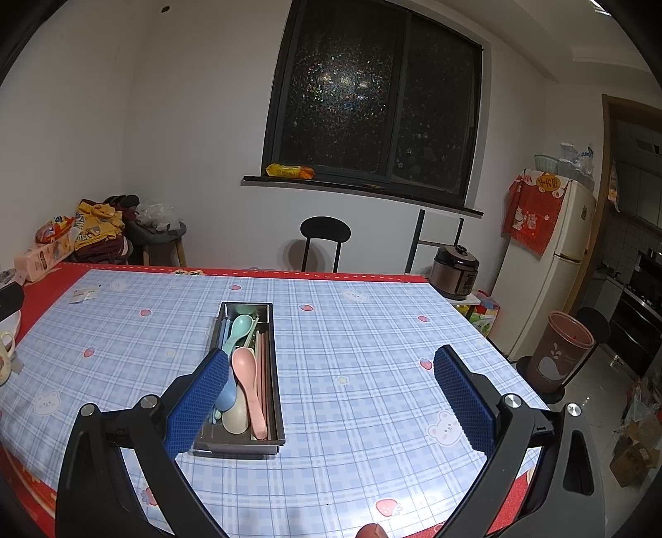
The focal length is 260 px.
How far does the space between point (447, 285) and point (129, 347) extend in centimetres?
142.3

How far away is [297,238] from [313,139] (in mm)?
581

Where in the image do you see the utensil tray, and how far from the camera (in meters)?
(273, 373), 0.313 meters

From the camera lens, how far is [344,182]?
1380 mm

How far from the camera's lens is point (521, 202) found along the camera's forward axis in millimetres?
1397

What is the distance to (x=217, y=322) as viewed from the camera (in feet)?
1.288

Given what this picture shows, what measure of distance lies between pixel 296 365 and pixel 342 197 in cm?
113.5

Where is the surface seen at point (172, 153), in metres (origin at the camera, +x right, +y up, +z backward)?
(-0.835, 0.648, -1.050)

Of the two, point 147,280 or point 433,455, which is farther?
point 147,280

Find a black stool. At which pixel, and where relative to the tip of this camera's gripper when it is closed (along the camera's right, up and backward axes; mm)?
(325, 234), offset (-21, 234, -1097)

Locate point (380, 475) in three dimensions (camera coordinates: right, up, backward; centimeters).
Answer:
(5.9, -23.3, -22.4)

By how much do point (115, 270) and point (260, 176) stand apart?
887mm

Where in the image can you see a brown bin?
(563,352)

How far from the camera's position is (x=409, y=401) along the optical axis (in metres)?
0.337

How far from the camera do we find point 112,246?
0.692 metres

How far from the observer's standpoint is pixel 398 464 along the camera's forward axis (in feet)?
0.783

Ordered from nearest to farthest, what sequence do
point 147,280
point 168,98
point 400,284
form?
point 147,280
point 400,284
point 168,98

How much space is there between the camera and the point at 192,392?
0.075 metres

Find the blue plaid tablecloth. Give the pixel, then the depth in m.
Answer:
(352, 352), 0.431 m

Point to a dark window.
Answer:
[372,108]

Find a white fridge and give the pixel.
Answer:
(550, 265)

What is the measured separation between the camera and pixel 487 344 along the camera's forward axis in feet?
1.575

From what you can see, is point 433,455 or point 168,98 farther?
point 168,98
